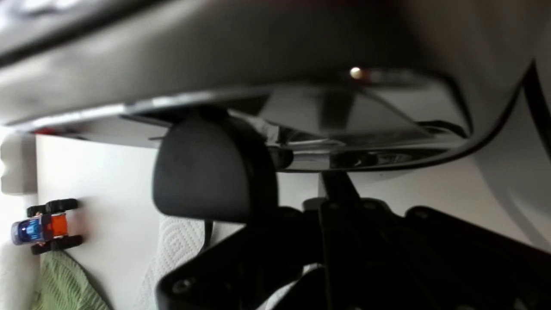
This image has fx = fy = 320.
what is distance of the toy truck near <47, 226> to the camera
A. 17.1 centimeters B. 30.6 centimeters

B. 30.6 centimeters

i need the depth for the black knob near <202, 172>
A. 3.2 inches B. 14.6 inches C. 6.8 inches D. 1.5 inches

A. 3.2 inches

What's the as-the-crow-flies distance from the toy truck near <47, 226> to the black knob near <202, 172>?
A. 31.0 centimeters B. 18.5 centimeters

A. 31.0 centimeters

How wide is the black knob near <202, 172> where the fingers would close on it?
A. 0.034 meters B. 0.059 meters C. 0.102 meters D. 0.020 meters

A. 0.034 meters

